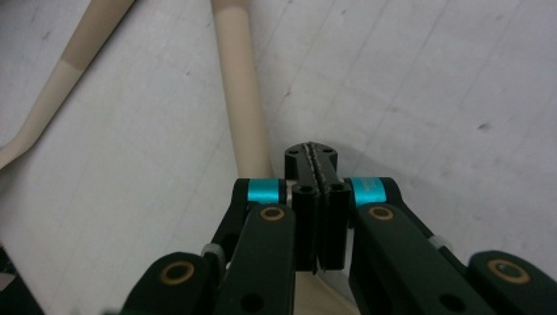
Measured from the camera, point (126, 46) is 16 cm away.
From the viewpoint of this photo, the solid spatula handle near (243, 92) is 12 cm away.
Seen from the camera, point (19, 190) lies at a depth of 20 cm.
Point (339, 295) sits 9 cm from the camera.
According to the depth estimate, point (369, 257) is 6 cm from the camera.
